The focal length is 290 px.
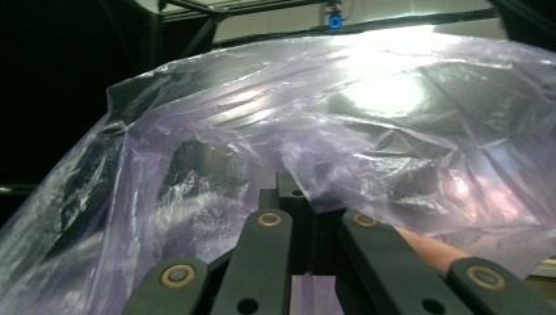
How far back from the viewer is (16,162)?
1.021 m

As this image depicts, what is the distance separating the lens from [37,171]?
108.7cm

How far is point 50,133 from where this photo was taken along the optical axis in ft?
3.596

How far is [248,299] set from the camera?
0.049 metres
